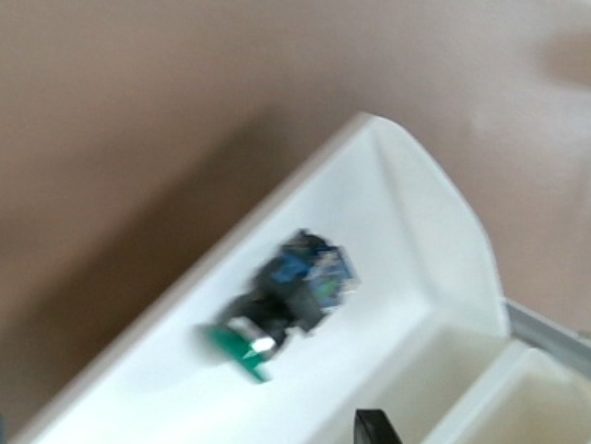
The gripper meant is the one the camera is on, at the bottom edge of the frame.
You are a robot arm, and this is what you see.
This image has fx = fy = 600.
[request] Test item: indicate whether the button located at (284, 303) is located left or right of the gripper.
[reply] Hmm, right.
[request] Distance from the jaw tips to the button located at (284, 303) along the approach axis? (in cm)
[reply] Around 15.6 centimetres forward.
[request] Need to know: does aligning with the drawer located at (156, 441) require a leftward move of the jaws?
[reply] yes
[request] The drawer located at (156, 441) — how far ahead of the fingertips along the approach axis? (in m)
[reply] The drawer located at (156, 441): 0.150 metres.
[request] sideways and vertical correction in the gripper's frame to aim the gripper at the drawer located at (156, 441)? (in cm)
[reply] It's 2.4 centimetres left and 8.2 centimetres down in the gripper's frame.
